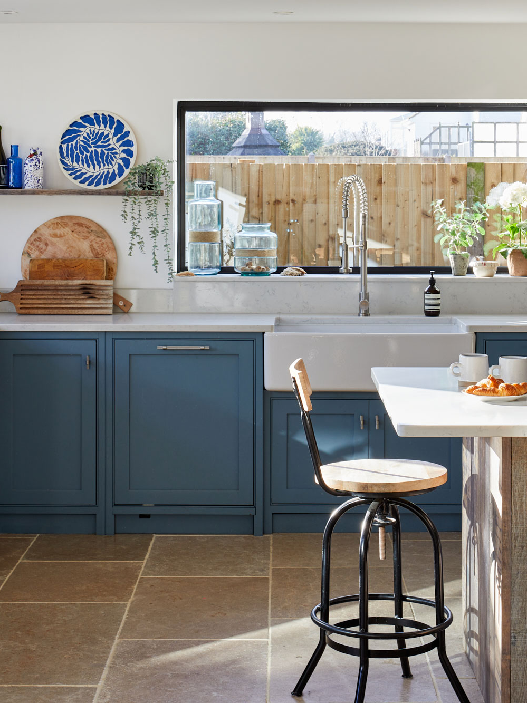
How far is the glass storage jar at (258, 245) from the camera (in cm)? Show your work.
Opposite edges: (256, 222), (256, 275)
True size ≈ 25.8 cm
Apparent size = 275 - 222 = 53 px
Focal length ≈ 980 px
Depth = focal length × true size / apparent size = 980 × 25.8 / 53 = 477.1 cm
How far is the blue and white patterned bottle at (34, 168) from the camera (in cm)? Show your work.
Opposite edges: (33, 147), (33, 188)
True size ≈ 18.8 cm
Apparent size = 188 - 147 = 41 px
Depth = focal length × true size / apparent size = 980 × 18.8 / 41 = 449.4 cm
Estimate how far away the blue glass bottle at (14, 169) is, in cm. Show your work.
Opposite edges: (15, 144), (14, 188)
True size ≈ 20.1 cm
Apparent size = √((15 - 14)² + (188 - 144)²) = 44 px
Depth = focal length × true size / apparent size = 980 × 20.1 / 44 = 447.7 cm
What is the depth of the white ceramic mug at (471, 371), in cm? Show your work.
Opposite edges: (448, 370), (489, 370)
True size ≈ 11.1 cm
Apparent size = 489 - 448 = 41 px
Depth = focal length × true size / apparent size = 980 × 11.1 / 41 = 265.3 cm
